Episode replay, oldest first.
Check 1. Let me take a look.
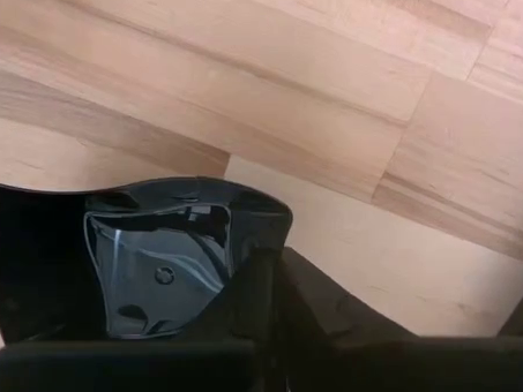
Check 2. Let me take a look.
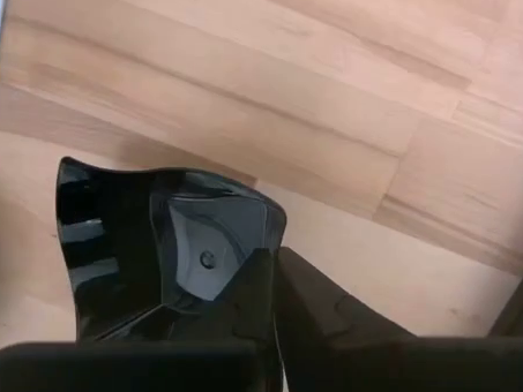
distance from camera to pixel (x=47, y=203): 15.9cm
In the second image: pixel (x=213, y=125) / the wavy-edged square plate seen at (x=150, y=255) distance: 5.8cm
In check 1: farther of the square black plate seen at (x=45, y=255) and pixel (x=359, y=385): the square black plate seen at (x=45, y=255)
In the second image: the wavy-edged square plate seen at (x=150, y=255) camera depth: 14.9cm
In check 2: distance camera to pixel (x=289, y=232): 15.7cm
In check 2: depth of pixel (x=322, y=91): 14.4cm
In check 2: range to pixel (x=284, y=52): 14.1cm
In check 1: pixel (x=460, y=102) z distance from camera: 12.0cm
